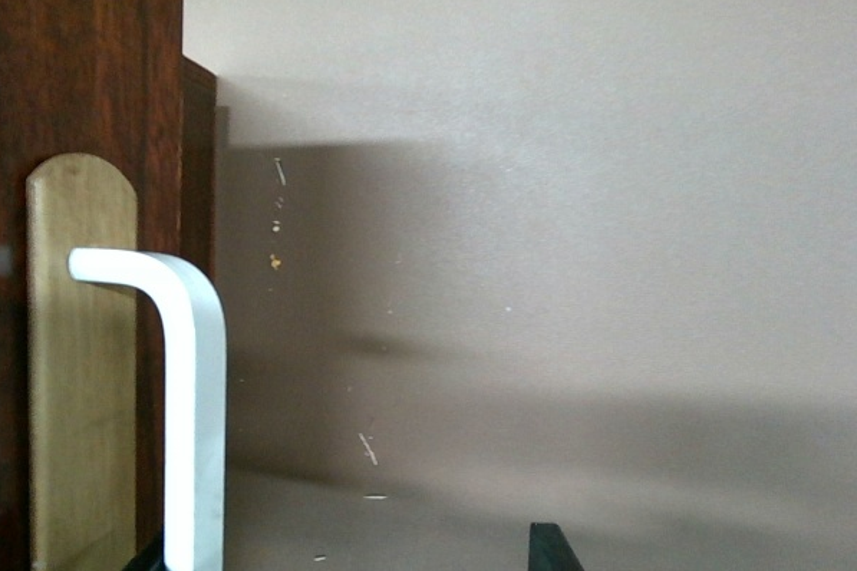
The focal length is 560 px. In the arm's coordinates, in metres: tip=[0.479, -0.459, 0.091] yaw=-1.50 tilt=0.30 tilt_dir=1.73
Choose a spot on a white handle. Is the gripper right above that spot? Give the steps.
White handle: pixel (190, 433)
Going straight down, the gripper lands at: (443, 434)
Gap right in the image ≈ -0.023 m
Gap up in the image ≈ 0.044 m
Image right, in the arm's axes = (cos(yaw), sin(yaw)) = (cos(-1.50), sin(-1.50)) = (0.071, -0.997)
Image up, in the arm's axes = (-sin(yaw), cos(yaw)) = (0.997, 0.071)
Move = gap right × image right + gap up × image up = -0.023 × (0.071, -0.997) + 0.044 × (0.997, 0.071) = (0.042, 0.026) m
New position = tip + move = (0.479, -0.459) + (0.042, 0.026) = (0.521, -0.433) m
Length of the move = √(0.042² + 0.026²) = 0.049 m
Lined up (within 0.02 m)? 0.049 ≥ 0.02, so no
